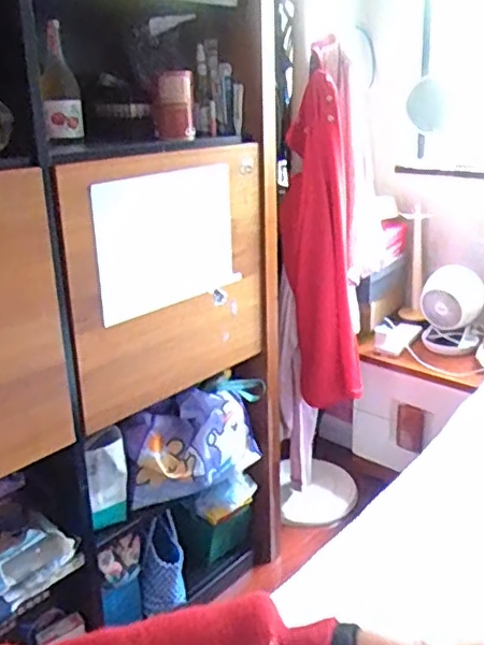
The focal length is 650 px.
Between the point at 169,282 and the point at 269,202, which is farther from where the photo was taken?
the point at 269,202

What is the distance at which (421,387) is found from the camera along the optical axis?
2.435m

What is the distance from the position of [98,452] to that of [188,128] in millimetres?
824

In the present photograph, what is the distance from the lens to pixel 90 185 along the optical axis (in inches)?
52.30

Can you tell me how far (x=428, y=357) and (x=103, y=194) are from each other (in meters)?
1.525

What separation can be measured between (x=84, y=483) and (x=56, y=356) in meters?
0.356

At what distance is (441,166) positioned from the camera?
103.88 inches

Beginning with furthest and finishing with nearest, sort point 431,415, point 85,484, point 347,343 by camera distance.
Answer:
1. point 431,415
2. point 347,343
3. point 85,484

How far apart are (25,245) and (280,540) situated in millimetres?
1538

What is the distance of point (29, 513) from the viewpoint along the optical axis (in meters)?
1.565

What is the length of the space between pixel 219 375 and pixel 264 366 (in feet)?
0.559

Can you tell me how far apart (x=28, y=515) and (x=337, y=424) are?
5.170 feet

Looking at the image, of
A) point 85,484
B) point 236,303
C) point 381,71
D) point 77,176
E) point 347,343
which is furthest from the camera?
point 381,71

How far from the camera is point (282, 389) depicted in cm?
224.5

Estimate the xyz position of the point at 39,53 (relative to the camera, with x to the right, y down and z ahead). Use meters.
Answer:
(-0.385, -0.512, 1.235)

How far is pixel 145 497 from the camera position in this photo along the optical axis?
174.9cm

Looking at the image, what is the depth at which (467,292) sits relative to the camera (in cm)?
238.2

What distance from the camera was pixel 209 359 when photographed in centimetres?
173.7

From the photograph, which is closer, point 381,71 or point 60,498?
point 60,498

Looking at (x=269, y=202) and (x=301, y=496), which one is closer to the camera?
(x=269, y=202)

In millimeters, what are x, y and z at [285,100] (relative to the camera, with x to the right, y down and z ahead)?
(142, -721, 2082)

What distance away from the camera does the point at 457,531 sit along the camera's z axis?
1.453m

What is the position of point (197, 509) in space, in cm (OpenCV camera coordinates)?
(-13.3, 56.0, 197.3)
